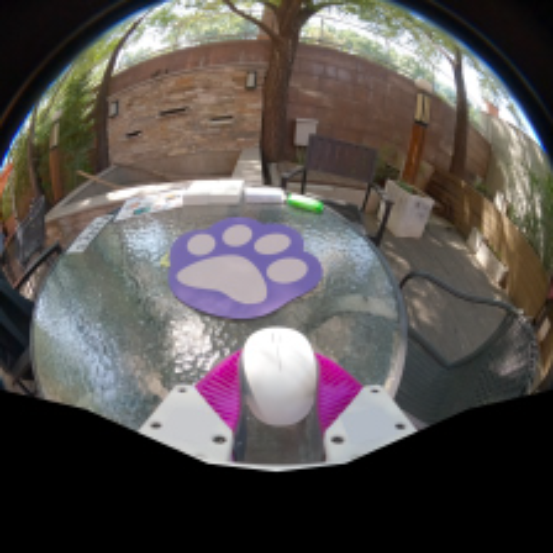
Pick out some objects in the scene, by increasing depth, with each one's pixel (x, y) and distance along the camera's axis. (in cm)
1. purple paw mouse pad: [235, 267], 35.2 cm
2. white box: [201, 191], 52.6 cm
3. green marker: [299, 201], 53.9 cm
4. black patio chair: [324, 154], 127.8 cm
5. white planter box: [408, 216], 187.3 cm
6. white utility box: [304, 127], 259.9 cm

